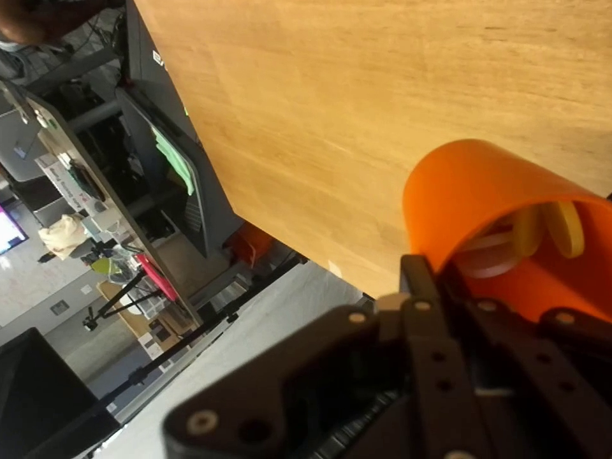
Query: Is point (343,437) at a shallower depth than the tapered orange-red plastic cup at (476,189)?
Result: yes
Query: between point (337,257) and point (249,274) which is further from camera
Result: point (249,274)
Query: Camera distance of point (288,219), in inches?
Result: 25.0 inches
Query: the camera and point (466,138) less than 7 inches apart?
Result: no
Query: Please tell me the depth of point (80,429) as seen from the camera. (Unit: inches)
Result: 52.8 inches
